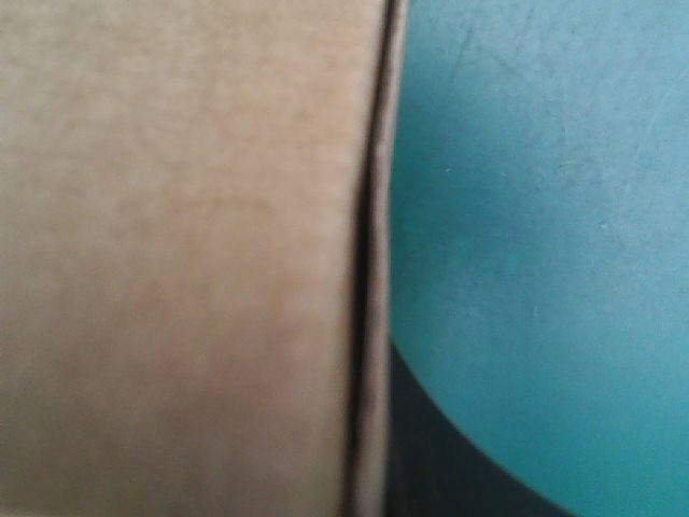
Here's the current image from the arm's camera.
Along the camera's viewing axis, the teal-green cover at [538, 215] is 208 millimeters out.
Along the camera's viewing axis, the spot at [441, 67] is 206 millimeters out.
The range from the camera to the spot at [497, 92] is 203 millimeters.
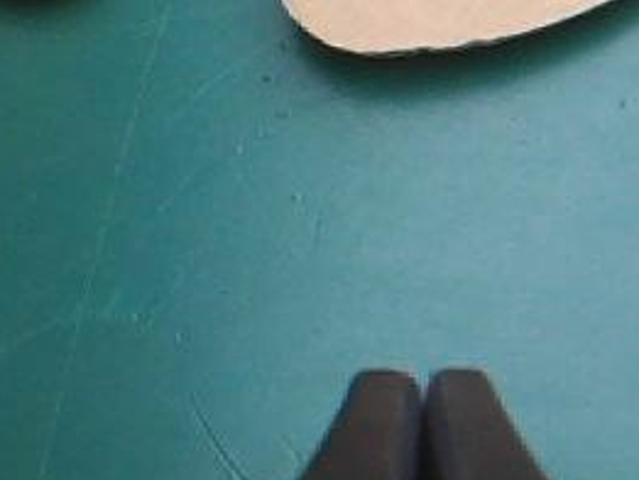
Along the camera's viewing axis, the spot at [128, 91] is 229 millimeters out.
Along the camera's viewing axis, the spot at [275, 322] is 214 millimeters out.
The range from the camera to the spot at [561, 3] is 216 millimeters.
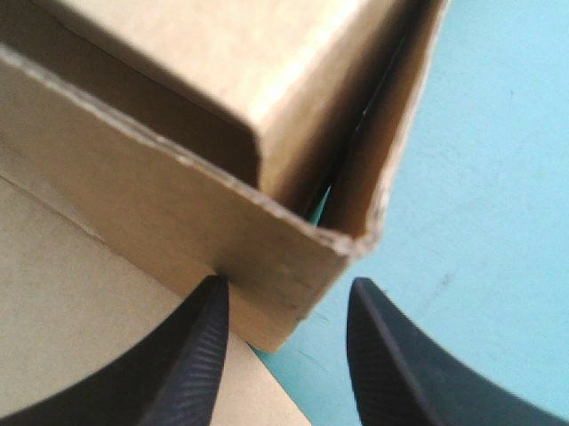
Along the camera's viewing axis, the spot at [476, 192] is 283 millimeters out.
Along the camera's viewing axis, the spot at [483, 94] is 308 millimeters out.
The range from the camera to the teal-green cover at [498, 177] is 289 millimeters.
